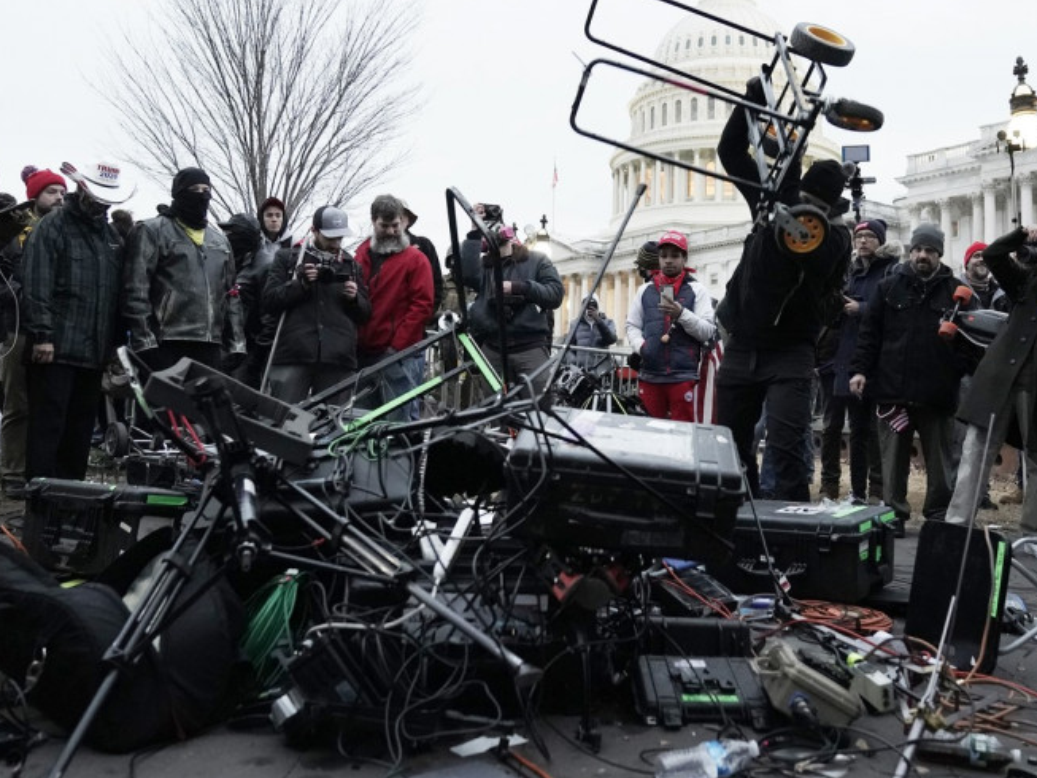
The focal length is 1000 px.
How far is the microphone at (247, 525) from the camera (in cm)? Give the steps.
Edge pixels: (243, 468), (249, 569)
Real size across the line of sight ≈ 26.7 cm
Size in the image = √((249 - 243)² + (569 - 468)²) = 101 px
Distance = focal length · real size / size in the image = 1000 · 26.7 / 101 = 264.4 cm
